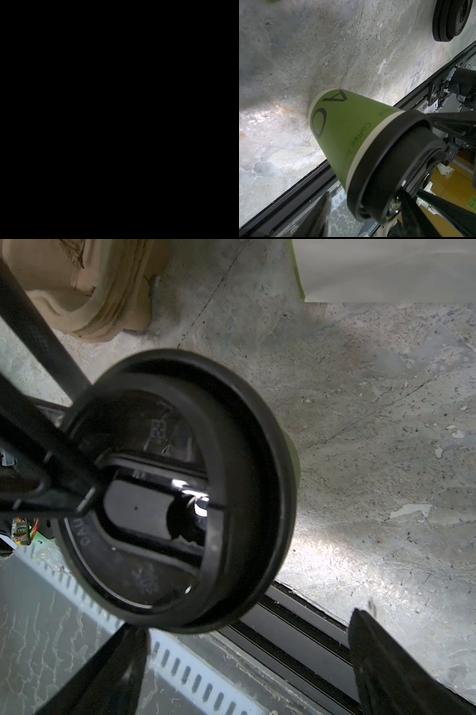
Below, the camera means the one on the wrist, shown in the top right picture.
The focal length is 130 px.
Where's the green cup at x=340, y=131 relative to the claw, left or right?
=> Left.
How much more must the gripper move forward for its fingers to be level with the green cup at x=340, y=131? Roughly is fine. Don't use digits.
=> Two centimetres.
